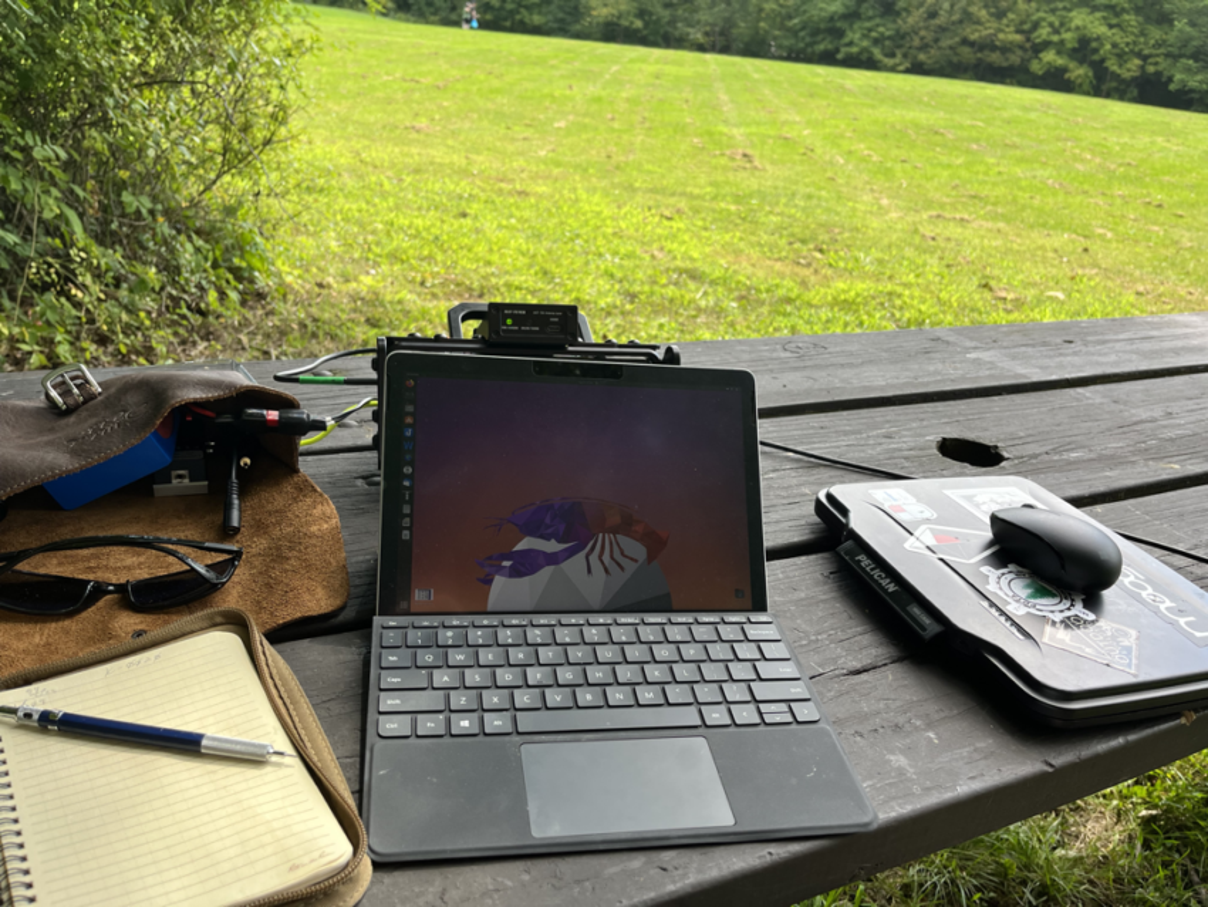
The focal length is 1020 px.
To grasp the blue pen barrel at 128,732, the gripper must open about 1.0 cm.
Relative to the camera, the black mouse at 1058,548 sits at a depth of 62.5 cm.
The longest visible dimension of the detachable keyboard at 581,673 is 23.8 cm.
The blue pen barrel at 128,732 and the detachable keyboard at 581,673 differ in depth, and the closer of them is the blue pen barrel.
